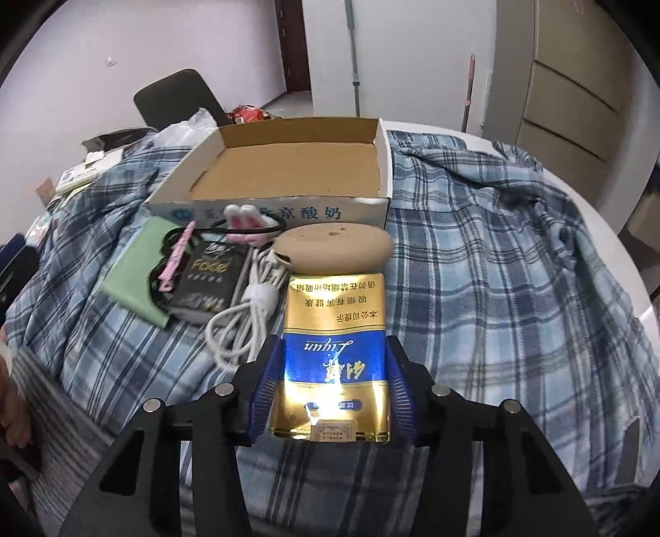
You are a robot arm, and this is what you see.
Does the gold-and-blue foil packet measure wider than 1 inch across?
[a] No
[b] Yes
[b] Yes
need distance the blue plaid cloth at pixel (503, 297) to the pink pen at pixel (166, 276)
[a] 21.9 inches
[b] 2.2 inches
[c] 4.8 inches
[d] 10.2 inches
[d] 10.2 inches
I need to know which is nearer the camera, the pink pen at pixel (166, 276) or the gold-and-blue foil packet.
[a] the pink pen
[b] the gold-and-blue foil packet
[b] the gold-and-blue foil packet
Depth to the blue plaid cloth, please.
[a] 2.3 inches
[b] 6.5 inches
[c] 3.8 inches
[b] 6.5 inches
